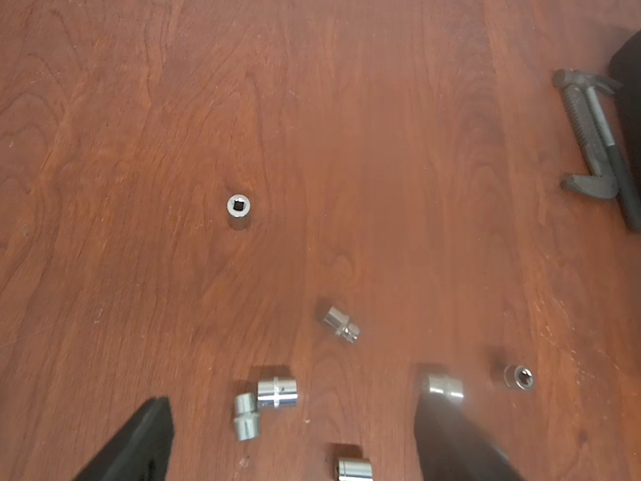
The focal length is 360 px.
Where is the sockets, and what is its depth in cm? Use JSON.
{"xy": [275, 394], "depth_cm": 22.2}
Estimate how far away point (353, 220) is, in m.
0.294
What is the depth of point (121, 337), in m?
0.238
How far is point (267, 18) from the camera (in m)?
0.366
